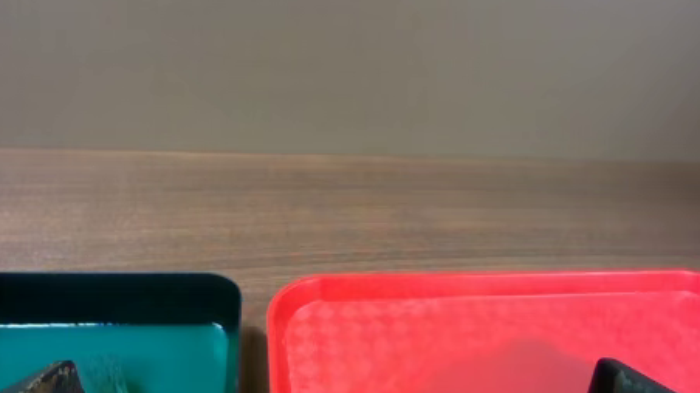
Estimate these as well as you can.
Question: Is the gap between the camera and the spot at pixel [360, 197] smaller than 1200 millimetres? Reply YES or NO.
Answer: YES

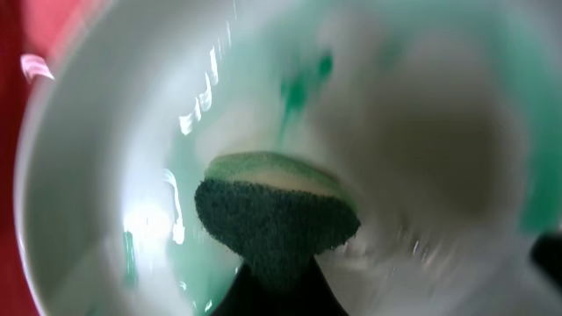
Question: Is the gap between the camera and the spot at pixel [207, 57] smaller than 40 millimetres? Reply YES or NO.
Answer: NO

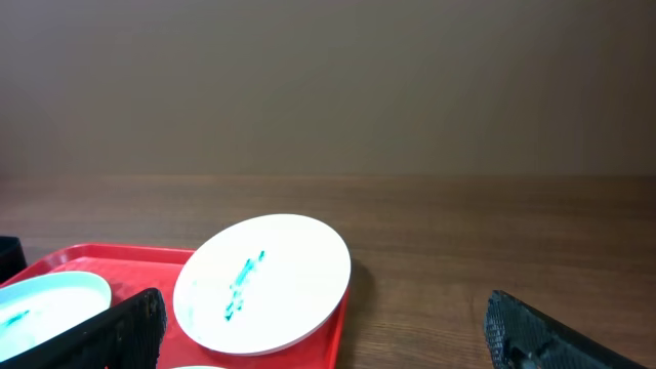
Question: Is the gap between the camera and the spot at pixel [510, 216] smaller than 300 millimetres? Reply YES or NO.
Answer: NO

